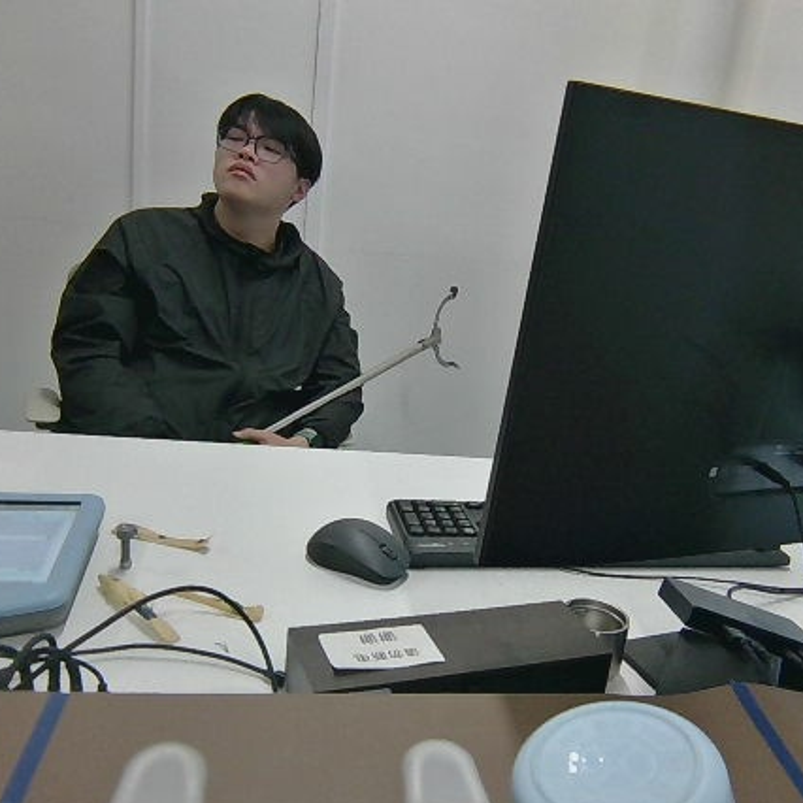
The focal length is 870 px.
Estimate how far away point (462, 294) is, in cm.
239.6
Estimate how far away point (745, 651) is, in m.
0.71
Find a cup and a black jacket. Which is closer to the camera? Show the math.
Cup: at (619, 783), depth ≈ 22.2 cm
Black jacket: at (193, 334), depth ≈ 157.1 cm
Comparison: 22.2 < 157.1
Answer: cup
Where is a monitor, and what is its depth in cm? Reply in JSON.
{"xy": [732, 262], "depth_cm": 57.1}
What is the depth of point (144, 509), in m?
0.93
